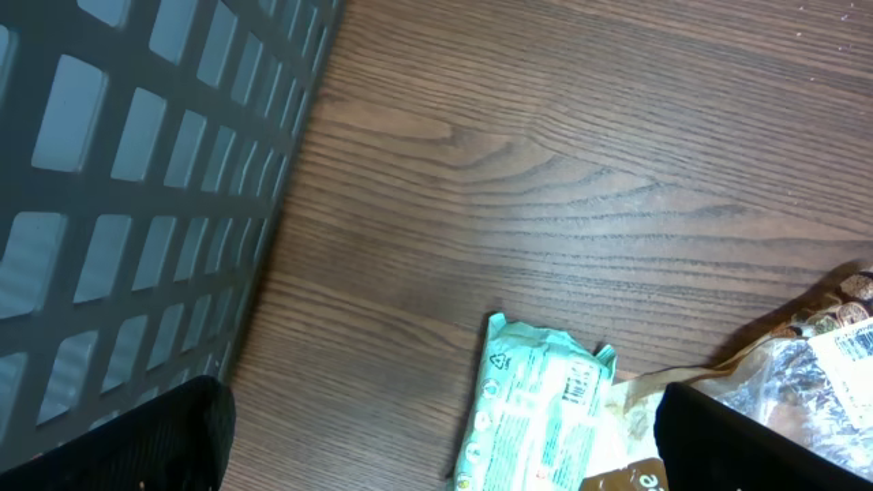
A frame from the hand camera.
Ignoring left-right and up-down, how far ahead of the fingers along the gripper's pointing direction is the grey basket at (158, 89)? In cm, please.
6.6 centimeters.

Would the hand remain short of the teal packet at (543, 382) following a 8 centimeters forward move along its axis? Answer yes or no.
Yes.

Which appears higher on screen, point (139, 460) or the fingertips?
The fingertips.

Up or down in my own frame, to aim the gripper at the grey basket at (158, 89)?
Up.

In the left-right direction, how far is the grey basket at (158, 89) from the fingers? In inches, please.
Left: 3.2 inches.

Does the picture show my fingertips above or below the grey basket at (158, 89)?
Below.

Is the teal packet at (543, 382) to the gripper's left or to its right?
Right.

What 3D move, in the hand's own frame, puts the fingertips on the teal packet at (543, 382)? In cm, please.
Right: 6.2 centimeters / down: 11.2 centimeters / forward: 12.6 centimeters.

